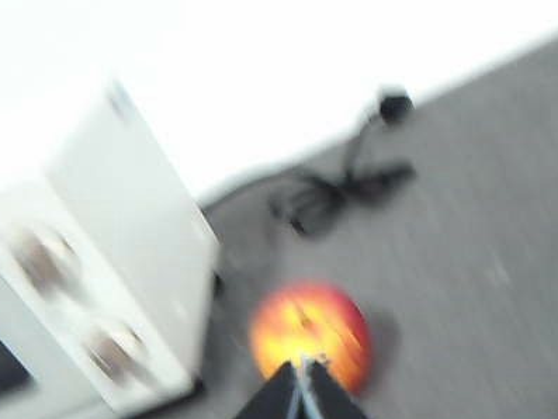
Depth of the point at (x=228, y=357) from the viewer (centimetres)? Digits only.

49.4

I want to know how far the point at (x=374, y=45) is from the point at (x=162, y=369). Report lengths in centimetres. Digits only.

46.6

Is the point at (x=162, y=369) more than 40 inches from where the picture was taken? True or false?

false

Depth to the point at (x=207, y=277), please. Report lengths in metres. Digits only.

0.555

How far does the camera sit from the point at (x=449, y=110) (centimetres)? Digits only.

71.8

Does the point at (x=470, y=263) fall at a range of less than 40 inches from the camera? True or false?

true

